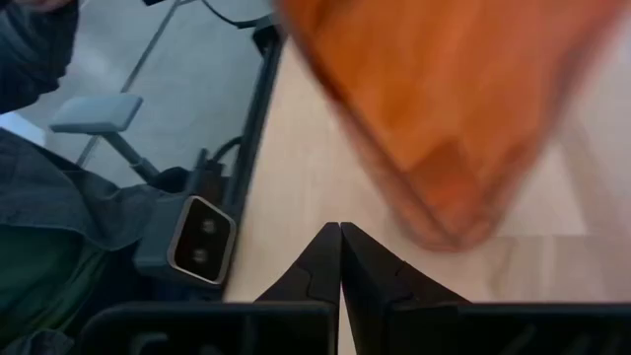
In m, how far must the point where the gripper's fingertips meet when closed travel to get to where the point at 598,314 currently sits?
0.076

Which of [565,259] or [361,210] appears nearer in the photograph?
[565,259]

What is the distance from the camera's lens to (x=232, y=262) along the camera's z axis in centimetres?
20.3

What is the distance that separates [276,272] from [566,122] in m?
0.185

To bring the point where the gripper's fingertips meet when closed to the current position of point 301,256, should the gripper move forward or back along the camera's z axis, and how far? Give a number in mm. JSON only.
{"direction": "back", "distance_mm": 30}

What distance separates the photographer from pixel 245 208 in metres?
0.222

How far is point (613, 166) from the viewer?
0.160m

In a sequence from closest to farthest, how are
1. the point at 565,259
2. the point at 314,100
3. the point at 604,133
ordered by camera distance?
the point at 565,259 < the point at 604,133 < the point at 314,100

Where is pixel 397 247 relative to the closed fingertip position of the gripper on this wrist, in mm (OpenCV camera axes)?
(35, 18, 65)

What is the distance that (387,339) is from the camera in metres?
0.062

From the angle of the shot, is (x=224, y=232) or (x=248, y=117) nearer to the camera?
(x=224, y=232)

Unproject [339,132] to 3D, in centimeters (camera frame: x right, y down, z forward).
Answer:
(1.9, -3.3, 23.1)

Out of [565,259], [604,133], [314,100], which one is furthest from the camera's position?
[314,100]

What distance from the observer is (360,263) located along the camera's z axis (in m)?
0.078

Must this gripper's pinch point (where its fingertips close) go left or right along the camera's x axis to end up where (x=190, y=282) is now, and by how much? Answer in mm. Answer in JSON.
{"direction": "left", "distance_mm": 77}

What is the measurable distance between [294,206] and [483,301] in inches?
4.59

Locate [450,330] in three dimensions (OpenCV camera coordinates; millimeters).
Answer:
(17, 19, 40)

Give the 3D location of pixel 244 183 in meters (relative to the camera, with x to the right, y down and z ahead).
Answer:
(-0.049, 0.003, 0.232)

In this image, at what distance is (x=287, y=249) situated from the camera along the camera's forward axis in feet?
0.641

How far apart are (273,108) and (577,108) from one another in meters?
0.204

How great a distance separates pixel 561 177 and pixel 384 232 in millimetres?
95

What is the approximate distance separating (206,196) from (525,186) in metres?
0.183

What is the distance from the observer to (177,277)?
16.8cm

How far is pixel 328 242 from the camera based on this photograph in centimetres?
8.9

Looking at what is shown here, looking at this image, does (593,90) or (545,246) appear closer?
(545,246)

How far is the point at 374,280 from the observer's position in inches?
2.69

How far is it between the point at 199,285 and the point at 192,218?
3.8cm
